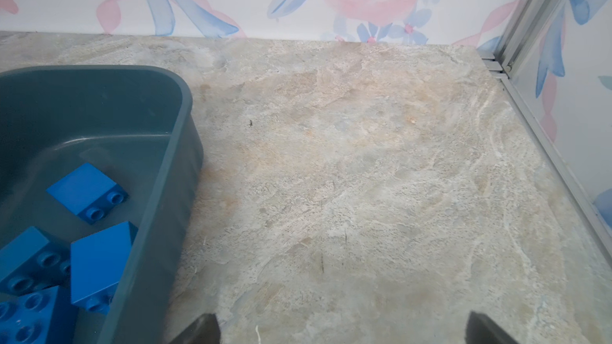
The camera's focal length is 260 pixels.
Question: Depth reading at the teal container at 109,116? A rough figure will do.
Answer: Roughly 23 cm

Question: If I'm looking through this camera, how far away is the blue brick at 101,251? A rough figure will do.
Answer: Roughly 16 cm

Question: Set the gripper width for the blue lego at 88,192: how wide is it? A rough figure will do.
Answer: Roughly 4 cm

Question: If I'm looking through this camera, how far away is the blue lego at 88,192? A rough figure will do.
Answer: Roughly 20 cm

